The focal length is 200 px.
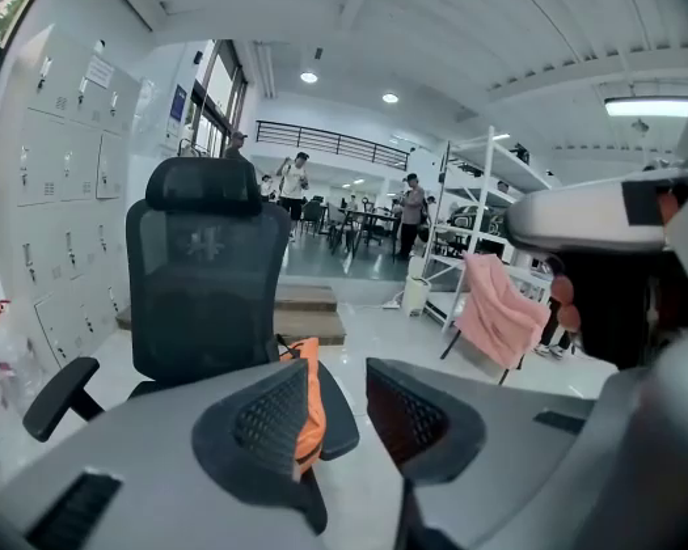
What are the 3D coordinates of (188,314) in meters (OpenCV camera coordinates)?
(-0.444, 0.120, 0.474)

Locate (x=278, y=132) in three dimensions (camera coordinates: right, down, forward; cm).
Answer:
(-177.8, -385.2, 446.0)

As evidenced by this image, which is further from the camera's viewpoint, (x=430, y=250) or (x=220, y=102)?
(x=220, y=102)

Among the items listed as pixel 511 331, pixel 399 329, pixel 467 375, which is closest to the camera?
pixel 511 331

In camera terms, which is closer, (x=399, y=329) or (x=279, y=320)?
(x=279, y=320)

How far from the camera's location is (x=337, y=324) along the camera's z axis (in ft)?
5.22

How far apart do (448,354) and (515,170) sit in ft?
6.81

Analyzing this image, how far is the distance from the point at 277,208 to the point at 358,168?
499.5cm

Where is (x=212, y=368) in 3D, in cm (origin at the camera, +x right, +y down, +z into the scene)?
(-40.2, 29.5, 51.6)

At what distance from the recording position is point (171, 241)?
1.484 feet

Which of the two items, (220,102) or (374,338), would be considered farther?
(220,102)

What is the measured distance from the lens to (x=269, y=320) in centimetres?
56.9

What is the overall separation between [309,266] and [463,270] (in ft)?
5.35

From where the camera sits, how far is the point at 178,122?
171.3 centimetres

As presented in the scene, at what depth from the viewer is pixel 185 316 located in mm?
471

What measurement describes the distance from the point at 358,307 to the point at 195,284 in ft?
5.76

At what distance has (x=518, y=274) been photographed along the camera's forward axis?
5.661ft

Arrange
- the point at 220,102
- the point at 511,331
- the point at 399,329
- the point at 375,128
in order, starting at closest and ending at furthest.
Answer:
the point at 511,331 → the point at 399,329 → the point at 220,102 → the point at 375,128

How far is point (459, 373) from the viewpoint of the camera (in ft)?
4.34

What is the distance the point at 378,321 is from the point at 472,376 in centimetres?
96.0

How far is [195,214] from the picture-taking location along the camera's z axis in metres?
0.48

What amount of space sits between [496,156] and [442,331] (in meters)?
1.84

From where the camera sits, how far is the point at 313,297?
174.3cm
